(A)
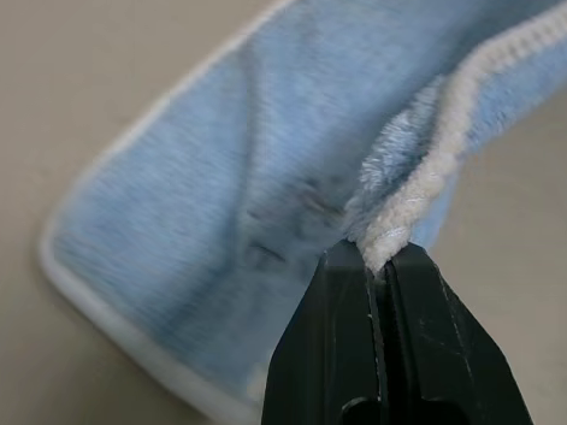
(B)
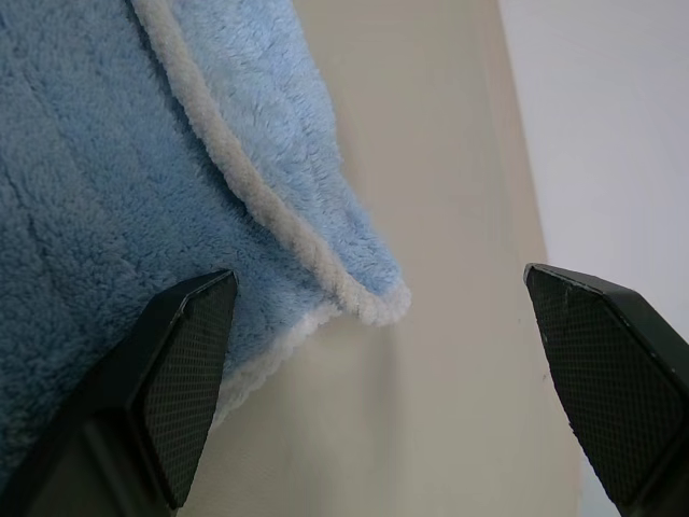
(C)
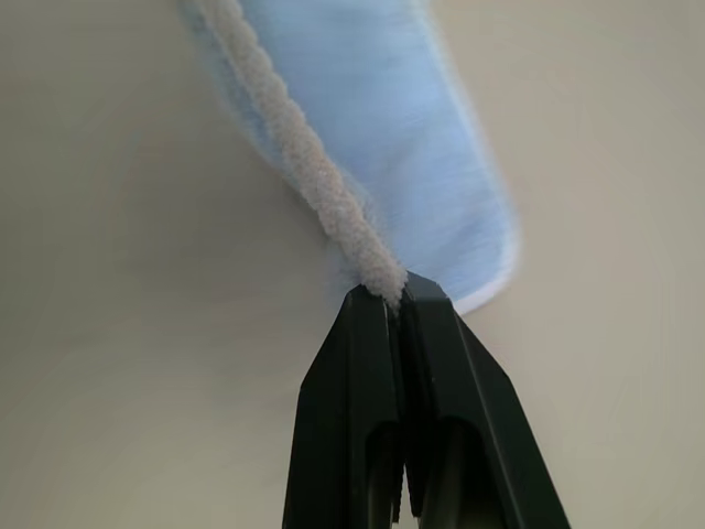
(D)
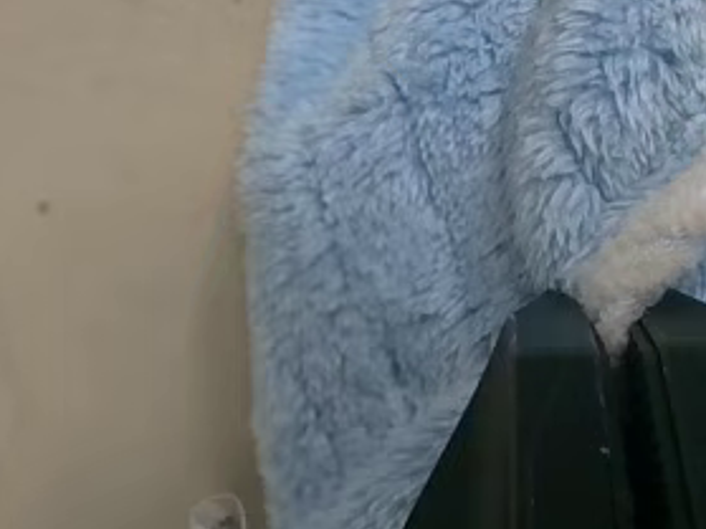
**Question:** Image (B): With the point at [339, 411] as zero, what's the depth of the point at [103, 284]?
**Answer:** about -2.1 inches

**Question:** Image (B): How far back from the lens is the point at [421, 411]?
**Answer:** about 6.6 inches

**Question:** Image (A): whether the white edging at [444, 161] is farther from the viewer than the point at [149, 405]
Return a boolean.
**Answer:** false

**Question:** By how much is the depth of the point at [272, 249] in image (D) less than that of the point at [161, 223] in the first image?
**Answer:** 2.5 inches

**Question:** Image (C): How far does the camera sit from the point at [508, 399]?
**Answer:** about 2.5 inches

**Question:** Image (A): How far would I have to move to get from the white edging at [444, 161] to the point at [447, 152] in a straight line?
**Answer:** about 0.1 inches

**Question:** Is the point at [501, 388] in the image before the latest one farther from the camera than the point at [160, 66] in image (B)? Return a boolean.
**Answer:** false

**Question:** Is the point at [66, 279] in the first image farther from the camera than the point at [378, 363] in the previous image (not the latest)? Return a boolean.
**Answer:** true

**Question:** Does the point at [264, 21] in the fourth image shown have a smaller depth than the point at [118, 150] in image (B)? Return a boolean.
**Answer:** false

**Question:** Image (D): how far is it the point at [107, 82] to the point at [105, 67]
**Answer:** about 0.1 inches

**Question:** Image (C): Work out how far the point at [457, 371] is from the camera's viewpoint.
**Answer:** about 2.5 inches

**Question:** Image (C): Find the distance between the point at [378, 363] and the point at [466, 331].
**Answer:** about 0.7 inches

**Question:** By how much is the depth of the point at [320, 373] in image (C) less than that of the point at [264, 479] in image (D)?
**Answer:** 1.7 inches

